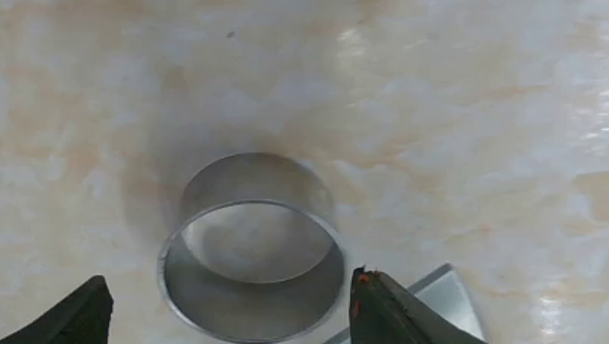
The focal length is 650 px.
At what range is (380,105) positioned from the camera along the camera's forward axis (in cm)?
24.2

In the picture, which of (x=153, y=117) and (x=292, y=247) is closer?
(x=153, y=117)

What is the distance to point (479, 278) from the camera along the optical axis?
283 millimetres

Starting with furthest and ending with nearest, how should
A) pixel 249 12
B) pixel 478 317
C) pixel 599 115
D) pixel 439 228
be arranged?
pixel 478 317 → pixel 439 228 → pixel 599 115 → pixel 249 12

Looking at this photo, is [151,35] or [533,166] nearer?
[151,35]

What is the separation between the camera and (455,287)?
0.932 ft

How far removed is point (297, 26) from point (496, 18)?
67 millimetres

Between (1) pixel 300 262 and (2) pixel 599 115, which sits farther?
(1) pixel 300 262

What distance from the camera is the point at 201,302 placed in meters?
0.26

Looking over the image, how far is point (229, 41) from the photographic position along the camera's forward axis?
0.747ft

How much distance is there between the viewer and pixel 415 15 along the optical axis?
0.23 m

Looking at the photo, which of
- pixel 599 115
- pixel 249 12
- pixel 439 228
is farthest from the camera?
pixel 439 228

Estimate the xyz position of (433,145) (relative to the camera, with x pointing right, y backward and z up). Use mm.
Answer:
(48, -250, 10)

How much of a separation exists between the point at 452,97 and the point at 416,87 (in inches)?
0.54

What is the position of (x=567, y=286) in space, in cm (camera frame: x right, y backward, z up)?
(11.2, -28.6, -4.9)

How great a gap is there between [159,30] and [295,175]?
0.237 ft

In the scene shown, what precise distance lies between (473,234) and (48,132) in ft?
0.57

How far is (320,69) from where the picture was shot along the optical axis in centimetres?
23.4

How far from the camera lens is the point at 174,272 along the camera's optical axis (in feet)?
0.82

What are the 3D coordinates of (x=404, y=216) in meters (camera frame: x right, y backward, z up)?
(0.040, -0.266, -0.018)

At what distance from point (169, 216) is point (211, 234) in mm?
19

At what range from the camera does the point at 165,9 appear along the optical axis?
0.22m

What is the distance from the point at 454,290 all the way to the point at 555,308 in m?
0.05
